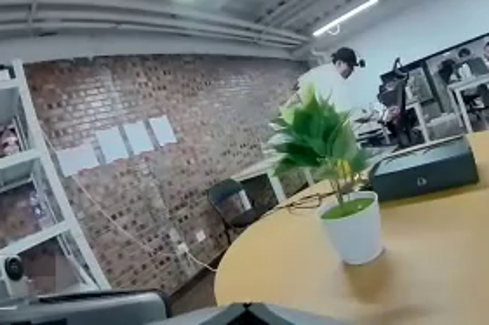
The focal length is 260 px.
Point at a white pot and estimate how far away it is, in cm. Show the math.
Position in the image: (355, 237)
Opposite edges: (323, 231), (381, 225)
Size in pixels = √((381 − 323)² + (231 − 225)²) = 58 px
Physical size ≈ 9.3 cm
Depth = focal length × physical size / size in pixels = 260 × 9.3 / 58 = 41.7 cm
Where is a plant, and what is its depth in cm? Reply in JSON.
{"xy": [314, 138], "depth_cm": 39.3}
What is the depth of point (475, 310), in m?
0.215
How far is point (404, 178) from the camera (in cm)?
54.5
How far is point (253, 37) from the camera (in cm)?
359.5
